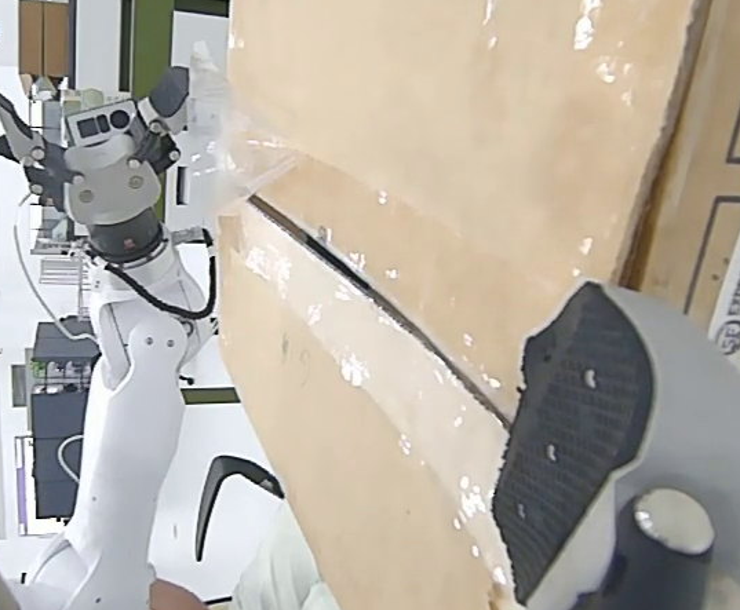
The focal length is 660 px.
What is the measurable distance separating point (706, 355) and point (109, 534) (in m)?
0.582

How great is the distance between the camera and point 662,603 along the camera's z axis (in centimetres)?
6.9

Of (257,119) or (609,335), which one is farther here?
(257,119)

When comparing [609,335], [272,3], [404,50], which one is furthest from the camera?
[272,3]

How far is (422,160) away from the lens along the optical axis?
6.41 inches

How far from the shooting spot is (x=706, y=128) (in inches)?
3.96

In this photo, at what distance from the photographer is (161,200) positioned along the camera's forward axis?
56.0 centimetres

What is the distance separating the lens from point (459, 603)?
0.539ft

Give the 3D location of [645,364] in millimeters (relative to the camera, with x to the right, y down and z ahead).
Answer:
(33, 7, 84)

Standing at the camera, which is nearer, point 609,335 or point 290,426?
point 609,335

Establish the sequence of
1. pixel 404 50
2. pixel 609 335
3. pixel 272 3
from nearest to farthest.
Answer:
pixel 609 335 → pixel 404 50 → pixel 272 3

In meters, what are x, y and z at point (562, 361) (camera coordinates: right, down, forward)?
(0.025, 0.008, 0.092)

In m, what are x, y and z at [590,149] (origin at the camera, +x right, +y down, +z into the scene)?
(0.035, -0.025, 0.111)

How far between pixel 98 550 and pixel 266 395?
35.9 centimetres

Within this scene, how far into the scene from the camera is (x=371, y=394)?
0.653 feet

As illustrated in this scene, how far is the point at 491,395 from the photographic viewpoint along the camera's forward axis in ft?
0.483

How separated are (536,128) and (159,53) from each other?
0.836 m

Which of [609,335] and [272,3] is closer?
[609,335]

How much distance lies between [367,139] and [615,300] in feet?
0.377

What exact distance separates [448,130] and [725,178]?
62 millimetres

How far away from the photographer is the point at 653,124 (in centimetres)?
10.2

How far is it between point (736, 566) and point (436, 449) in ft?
0.299

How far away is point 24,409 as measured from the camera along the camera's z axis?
604.4 cm
